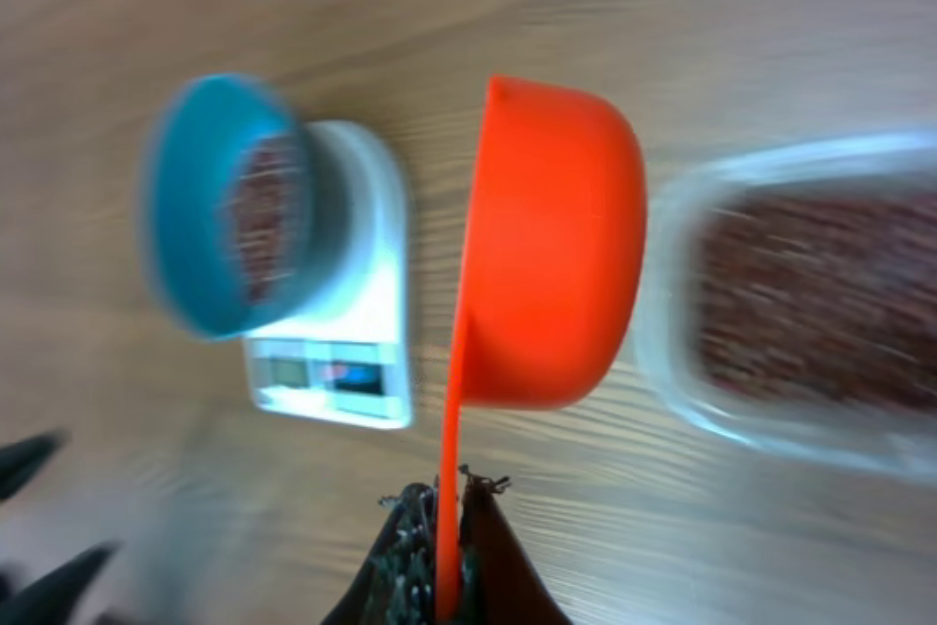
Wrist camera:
pointing at the orange scoop: required horizontal and vertical move
Tell me briefly. -> About 0.017 metres right and 0.046 metres up.
is the gripper right of the scale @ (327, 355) -> yes
